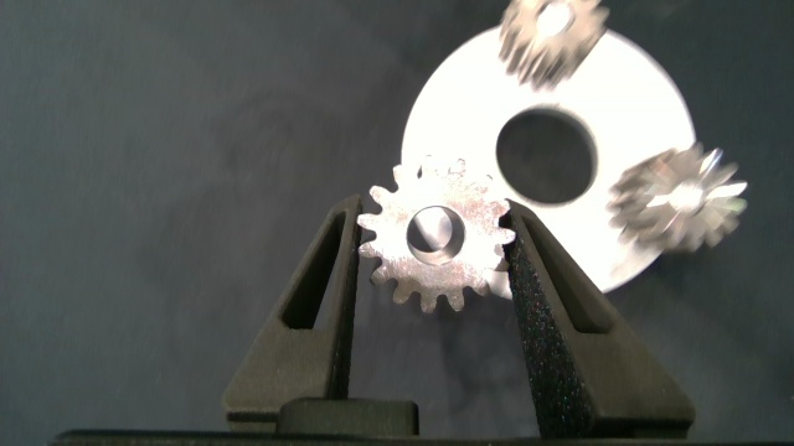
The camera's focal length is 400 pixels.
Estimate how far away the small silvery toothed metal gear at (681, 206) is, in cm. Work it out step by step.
True size ≈ 4.1 cm
Opposite edges: (668, 152), (692, 251)
Size in the image = √((692 − 668)² + (251 − 152)²) = 102 px
Depth = focal length × true size / size in the image = 400 × 4.1 / 102 = 16.1 cm
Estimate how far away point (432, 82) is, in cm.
19.9
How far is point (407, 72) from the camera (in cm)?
20.9
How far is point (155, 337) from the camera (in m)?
0.20
